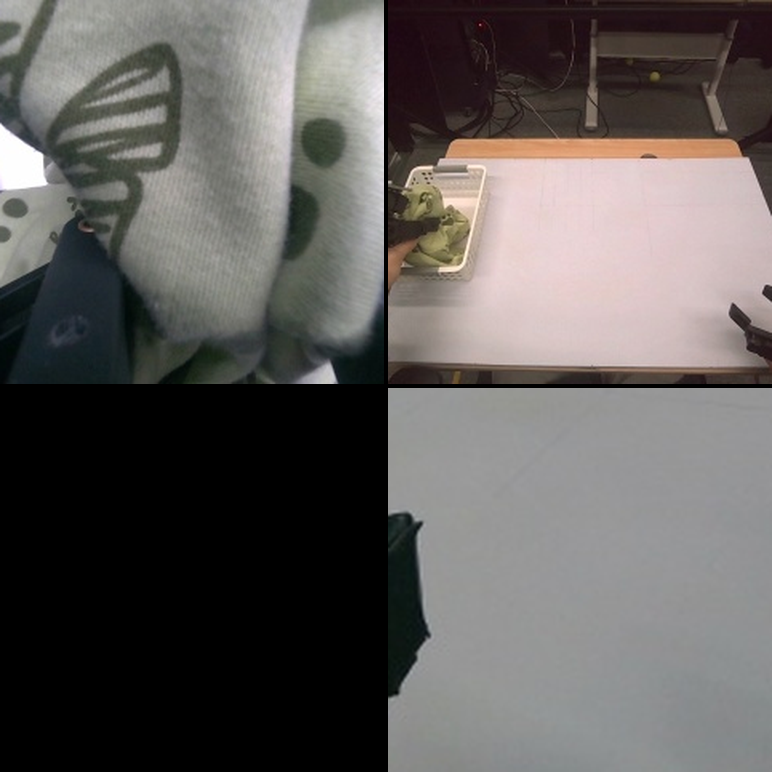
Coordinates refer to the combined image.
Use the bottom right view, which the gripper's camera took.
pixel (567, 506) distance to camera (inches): 11
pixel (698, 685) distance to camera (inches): 7
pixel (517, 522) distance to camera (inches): 11
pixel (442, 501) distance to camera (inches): 11
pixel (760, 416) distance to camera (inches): 13
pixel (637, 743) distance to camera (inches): 7
